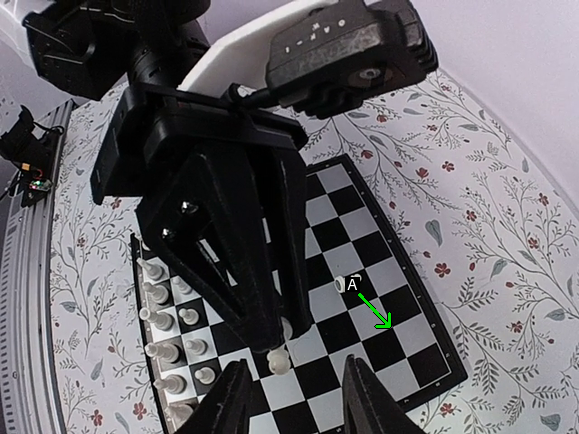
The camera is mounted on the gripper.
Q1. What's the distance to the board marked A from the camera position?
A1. ~257 mm

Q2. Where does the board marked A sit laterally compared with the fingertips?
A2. Right 88 mm

